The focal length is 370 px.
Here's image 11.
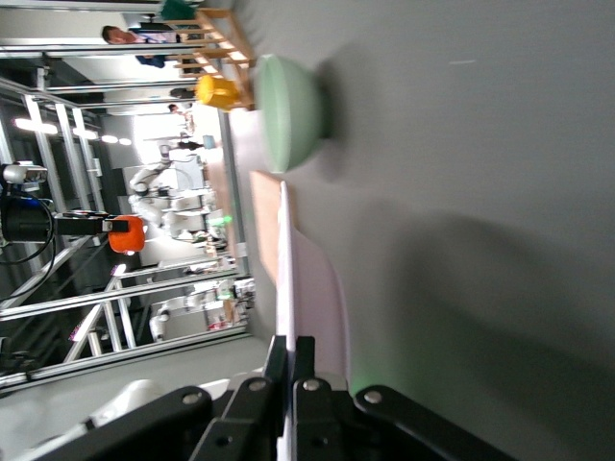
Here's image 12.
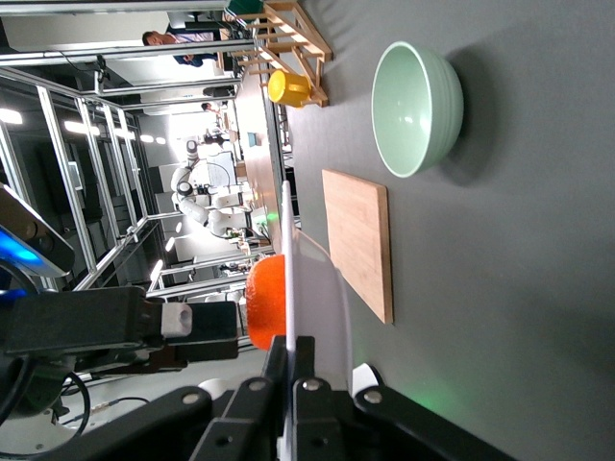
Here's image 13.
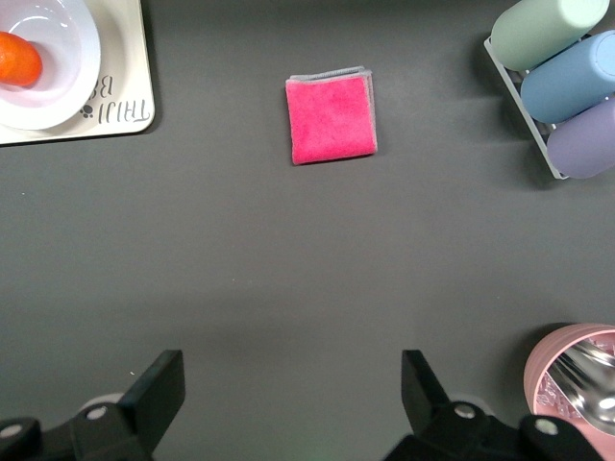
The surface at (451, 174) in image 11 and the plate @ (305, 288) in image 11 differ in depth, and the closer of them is the plate @ (305, 288) in image 11.
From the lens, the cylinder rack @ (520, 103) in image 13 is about 500 mm away.
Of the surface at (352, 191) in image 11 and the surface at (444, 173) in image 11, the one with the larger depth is the surface at (352, 191) in image 11.
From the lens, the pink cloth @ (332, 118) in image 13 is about 521 mm away.
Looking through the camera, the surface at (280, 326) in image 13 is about 587 mm away.
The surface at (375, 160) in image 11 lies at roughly 324 mm from the camera.
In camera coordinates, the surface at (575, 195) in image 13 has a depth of 536 mm.
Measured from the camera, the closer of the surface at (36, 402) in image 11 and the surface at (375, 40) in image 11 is the surface at (375, 40) in image 11.
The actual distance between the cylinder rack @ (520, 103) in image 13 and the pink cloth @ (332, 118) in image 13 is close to 254 mm.
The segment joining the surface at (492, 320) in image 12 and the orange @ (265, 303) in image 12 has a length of 274 mm.
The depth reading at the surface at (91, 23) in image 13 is 521 mm.
